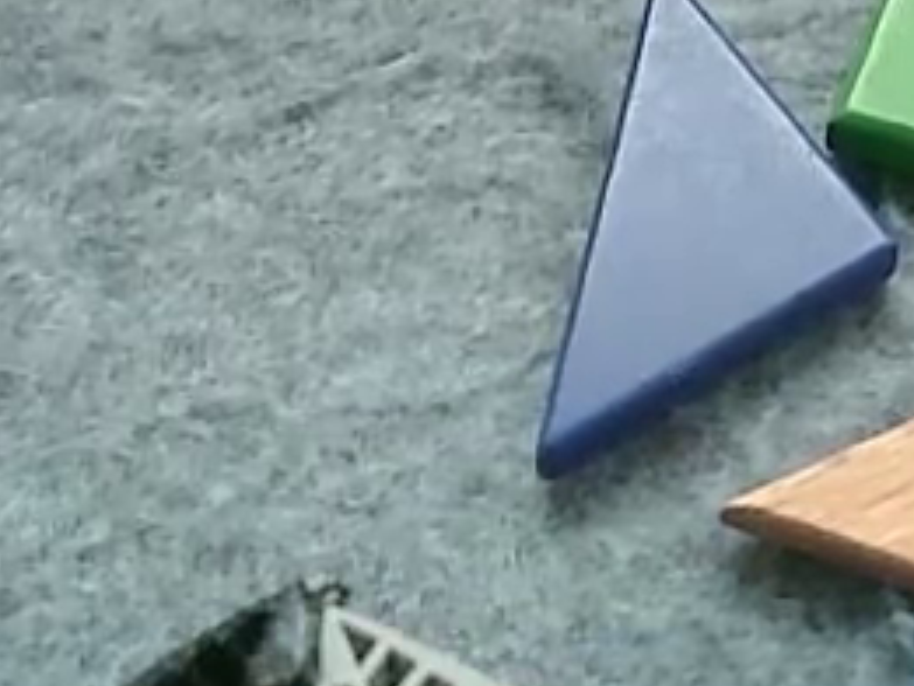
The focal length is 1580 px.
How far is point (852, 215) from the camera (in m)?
0.17
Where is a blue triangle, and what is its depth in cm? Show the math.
Pixel: (733, 236)
Edge pixels: (595, 221), (870, 289)
Apparent size = sqrt((870 - 595)^2 + (289 - 221)^2) = 283 px
Real size: about 3.1 cm
Depth = focal length * real size / apparent size = 1580 * 3.1 / 283 = 17.3 cm
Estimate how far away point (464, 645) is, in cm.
17.3
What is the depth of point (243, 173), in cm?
20.2
